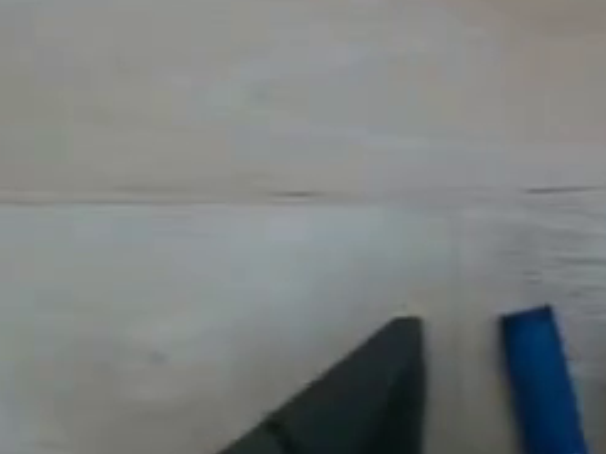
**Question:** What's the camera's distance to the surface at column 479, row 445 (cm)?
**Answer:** 10.0 cm.

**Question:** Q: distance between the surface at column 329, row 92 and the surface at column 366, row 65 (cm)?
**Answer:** 0.6 cm.

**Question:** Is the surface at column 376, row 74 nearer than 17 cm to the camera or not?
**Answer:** Yes.

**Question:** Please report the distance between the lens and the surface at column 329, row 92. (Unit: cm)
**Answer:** 11.0 cm.

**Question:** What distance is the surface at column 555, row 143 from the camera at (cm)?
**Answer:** 10.4 cm.

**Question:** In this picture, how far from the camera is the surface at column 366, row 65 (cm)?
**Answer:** 11.0 cm.

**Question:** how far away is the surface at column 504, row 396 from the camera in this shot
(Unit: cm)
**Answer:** 10.0 cm.

